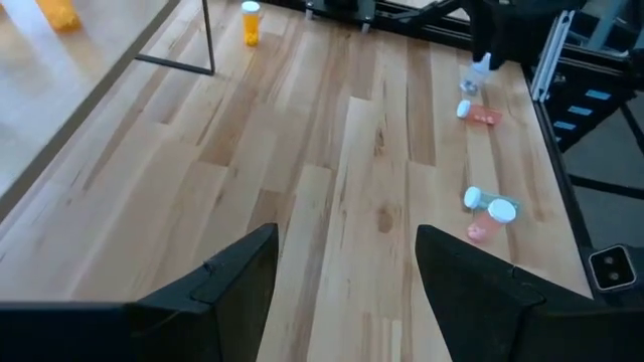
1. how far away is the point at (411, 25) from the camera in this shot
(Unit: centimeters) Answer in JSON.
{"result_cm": 59.4}
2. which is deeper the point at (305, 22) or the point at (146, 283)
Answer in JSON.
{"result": "point at (305, 22)"}
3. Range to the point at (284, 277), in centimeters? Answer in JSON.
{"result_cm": 33.4}
